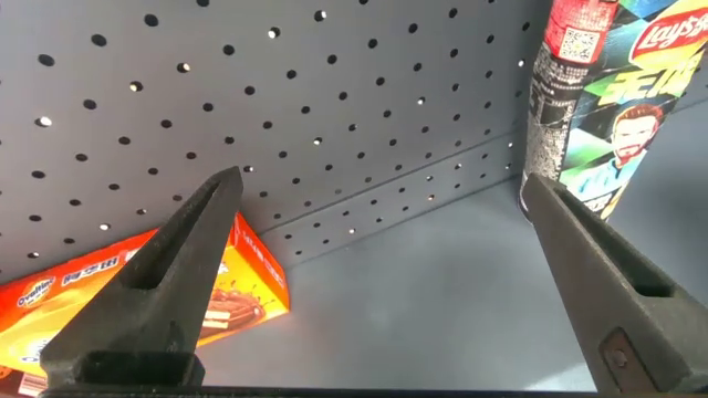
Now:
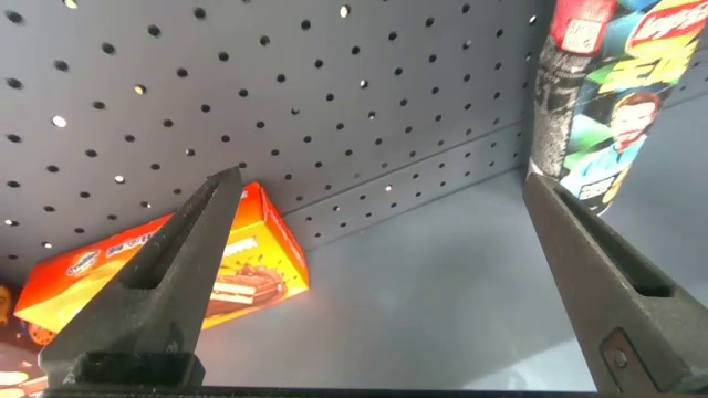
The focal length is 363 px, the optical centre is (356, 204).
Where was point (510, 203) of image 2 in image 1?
[502, 218]
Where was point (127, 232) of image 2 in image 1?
[86, 257]
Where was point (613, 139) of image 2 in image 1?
[613, 154]
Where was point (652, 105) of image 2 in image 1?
[653, 119]
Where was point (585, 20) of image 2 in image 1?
[582, 29]
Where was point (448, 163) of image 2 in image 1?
[436, 175]
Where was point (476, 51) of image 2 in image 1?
[465, 58]
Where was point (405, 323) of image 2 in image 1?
[390, 350]
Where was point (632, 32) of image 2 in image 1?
[635, 41]
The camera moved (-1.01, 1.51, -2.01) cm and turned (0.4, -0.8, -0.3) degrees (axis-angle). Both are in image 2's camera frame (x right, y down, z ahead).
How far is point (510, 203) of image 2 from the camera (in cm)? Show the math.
Same point in image 1: (502, 218)
Lens distortion: small
Corrected for the turn = (502, 218) rotated by (-0.4, 0.8, 0.3) degrees = (508, 221)
Parallax in y = 221 − 203 = 18 px
Pixels from centre = 221 − 204 = 17 px
Depth = (focal length × move down − pixels from centre × move ahead) / parallax = (363 × 1.51 − 17 × (-2.01)) / 18 = (548.13 − (-34.17)) / 18 = 582.3 / 18 = 32.3 cm
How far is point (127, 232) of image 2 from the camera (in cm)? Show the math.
Same point in image 1: (86, 257)
Lens distortion: small
Corrected for the turn = (86, 257) rotated by (-0.4, 0.8, 0.3) degrees = (93, 258)
Parallax in x = 93 − 127 = -34 px
Pixels from centre = 93 − 356 = -263 px
Depth = (focal length × move right − pixels from centre × move ahead) / parallax = (363 × (-1.01) − (-263) × (-2.01)) / (-34) = (-366.63 − 528.63) / (-34) = -895.26 / (-34) = 26.3 cm
